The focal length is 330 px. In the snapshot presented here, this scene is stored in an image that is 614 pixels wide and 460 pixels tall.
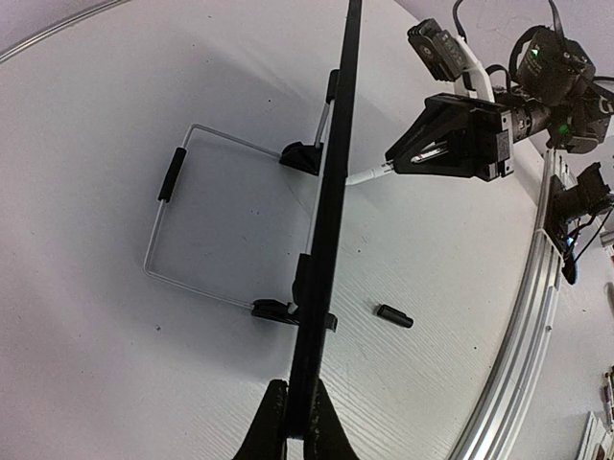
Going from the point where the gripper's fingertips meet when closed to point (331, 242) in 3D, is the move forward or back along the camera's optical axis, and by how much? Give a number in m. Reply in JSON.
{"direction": "back", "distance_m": 0.017}

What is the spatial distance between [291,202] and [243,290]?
3.96 inches

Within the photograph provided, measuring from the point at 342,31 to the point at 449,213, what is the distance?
1.113 feet

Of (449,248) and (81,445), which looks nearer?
(81,445)

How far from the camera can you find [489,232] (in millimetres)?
428

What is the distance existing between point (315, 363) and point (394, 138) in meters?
0.394

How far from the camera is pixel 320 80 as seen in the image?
16.00 inches

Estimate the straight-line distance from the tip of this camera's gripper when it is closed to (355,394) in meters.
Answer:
0.218

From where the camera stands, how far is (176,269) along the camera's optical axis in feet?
0.855

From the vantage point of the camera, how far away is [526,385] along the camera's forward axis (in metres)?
0.341

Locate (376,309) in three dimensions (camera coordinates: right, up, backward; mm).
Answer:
(78, -85, -315)

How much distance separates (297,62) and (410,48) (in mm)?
276

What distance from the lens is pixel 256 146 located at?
13.02 inches

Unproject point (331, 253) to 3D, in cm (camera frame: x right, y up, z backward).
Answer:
(0.8, -0.7, -7.6)

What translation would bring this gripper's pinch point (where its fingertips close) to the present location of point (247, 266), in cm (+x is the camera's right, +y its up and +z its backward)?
(-4.6, 1.4, -19.1)

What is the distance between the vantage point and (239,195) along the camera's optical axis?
1.004ft

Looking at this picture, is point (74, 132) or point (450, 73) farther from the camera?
point (74, 132)

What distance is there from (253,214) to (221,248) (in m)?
0.046

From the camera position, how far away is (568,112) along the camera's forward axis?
25.1cm

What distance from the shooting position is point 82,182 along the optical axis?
253 millimetres

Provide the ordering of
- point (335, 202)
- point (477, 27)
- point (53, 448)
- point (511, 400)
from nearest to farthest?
1. point (335, 202)
2. point (53, 448)
3. point (511, 400)
4. point (477, 27)

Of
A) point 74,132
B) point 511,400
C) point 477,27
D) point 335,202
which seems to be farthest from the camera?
point 477,27

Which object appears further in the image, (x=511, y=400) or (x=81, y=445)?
(x=511, y=400)

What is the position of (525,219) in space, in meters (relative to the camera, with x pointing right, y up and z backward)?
(0.402, 0.008, -0.485)

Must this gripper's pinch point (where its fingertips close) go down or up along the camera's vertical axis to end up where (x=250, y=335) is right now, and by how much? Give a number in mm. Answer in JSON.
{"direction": "down", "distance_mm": 43}

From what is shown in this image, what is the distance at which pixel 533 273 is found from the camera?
427mm

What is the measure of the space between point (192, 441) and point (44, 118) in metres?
0.338
